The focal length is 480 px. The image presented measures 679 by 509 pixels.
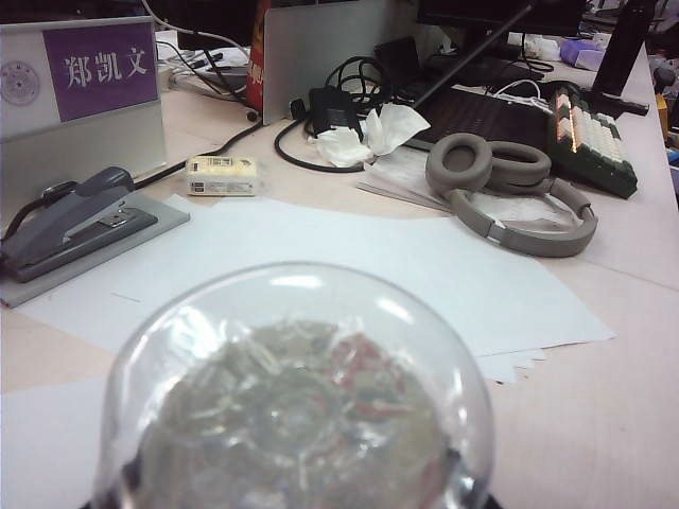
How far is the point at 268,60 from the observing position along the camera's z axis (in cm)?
71.0

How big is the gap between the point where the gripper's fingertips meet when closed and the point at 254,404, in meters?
0.16

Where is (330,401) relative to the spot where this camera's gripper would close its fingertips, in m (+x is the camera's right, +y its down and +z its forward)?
(0.000, 0.039, 0.158)

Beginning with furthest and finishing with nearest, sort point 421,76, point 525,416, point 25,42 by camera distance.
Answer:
point 421,76, point 25,42, point 525,416

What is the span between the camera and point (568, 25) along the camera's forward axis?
1.22 m

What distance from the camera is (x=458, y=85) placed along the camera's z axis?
1.11 m

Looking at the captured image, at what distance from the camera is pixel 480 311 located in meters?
0.43

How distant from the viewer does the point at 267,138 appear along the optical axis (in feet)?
2.33

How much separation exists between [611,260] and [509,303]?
17.1 cm

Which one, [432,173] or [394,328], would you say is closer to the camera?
[394,328]

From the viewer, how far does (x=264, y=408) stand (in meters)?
0.24

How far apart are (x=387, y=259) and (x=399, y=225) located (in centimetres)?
7.3

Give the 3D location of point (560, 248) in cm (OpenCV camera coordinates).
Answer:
(22.5, -0.8, 51.3)

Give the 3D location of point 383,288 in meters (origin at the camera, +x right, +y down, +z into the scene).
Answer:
(0.032, 0.030, 0.433)

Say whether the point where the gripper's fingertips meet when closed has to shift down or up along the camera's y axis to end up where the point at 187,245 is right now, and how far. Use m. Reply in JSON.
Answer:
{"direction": "up", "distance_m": 0.048}

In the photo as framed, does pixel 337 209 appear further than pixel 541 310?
Yes

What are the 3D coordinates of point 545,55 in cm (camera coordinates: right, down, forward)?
(61.9, -62.9, 152.0)

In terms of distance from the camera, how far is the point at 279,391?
0.25m

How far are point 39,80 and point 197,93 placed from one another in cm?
45.2

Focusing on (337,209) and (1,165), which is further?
(337,209)

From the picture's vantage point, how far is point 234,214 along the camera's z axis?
0.52 m

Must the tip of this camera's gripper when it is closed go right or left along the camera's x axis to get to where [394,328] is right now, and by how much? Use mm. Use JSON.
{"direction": "right", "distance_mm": 43}

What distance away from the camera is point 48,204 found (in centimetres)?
45.0

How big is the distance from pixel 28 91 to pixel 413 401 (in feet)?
1.32

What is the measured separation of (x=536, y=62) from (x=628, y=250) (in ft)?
3.50

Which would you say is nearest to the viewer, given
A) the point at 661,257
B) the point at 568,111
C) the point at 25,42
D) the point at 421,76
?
the point at 25,42

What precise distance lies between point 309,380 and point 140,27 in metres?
0.42
